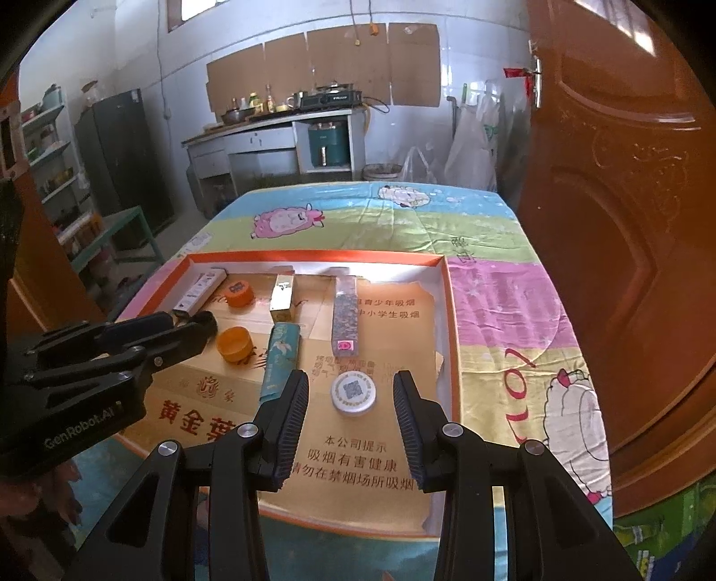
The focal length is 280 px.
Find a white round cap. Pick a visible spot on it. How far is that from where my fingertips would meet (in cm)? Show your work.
Where the fingertips would meet: at (355, 382), depth ~ 12.9 cm
White round cap: at (351, 390), depth ~ 17.3 cm
Forward = object depth - fingertip depth = 17.3 - 12.9 = 4.4 cm
Right of the fingertips ~ -0.2 cm
Down from the fingertips ~ 1.8 cm
Total distance = sqrt(forward**2 + right**2 + down**2) = sqrt(4.4**2 + (-0.2)**2 + 1.8**2) = 4.8 cm
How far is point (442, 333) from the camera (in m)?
0.21
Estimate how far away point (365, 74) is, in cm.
138.0
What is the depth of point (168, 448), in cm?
6.1
